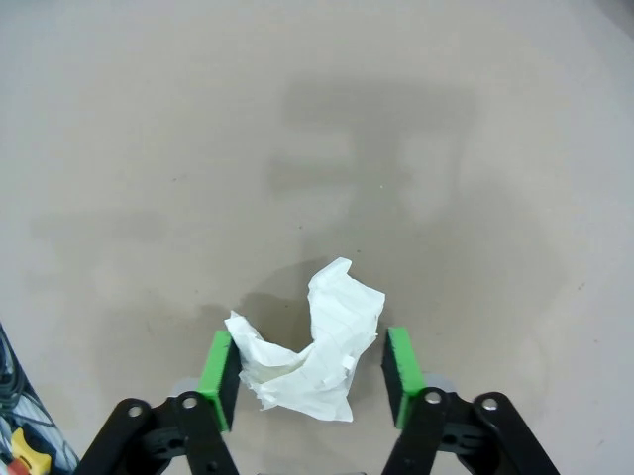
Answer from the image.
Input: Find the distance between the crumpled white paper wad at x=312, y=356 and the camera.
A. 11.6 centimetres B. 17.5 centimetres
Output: A
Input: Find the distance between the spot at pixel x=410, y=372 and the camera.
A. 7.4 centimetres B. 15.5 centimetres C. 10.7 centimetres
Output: C
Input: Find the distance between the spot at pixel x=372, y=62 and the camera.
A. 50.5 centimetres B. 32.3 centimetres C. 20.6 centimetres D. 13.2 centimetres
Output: D
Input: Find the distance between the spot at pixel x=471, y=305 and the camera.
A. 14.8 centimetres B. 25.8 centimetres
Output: A
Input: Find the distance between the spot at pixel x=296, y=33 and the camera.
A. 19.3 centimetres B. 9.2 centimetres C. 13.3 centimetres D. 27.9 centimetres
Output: C
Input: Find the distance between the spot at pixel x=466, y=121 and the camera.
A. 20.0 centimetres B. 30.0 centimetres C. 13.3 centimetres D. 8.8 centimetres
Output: C
